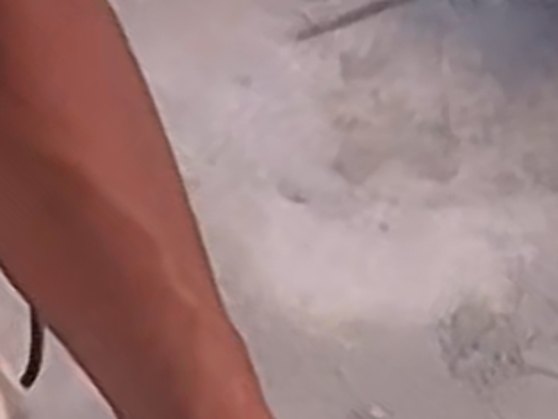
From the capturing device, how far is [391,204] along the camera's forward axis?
159.4cm

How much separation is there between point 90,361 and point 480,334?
1.070m

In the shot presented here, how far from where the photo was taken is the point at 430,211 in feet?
5.198

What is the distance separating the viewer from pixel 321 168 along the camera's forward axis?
1612 millimetres

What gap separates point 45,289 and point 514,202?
3.827ft

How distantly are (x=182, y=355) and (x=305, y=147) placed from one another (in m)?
1.176

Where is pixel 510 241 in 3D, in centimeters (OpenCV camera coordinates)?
(25.5, 3.5, 157.7)

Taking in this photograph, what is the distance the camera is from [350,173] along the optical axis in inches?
63.63

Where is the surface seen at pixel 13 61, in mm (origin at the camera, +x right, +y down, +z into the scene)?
(-83, -46, 447)

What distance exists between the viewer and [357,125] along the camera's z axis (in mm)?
1658

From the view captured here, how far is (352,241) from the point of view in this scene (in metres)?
1.562

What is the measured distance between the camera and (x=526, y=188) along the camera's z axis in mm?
1593

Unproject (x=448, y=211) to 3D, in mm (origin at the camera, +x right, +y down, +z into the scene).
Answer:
(187, 2, 1582)

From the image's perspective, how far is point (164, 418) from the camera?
473 millimetres

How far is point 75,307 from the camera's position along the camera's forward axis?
0.474 m
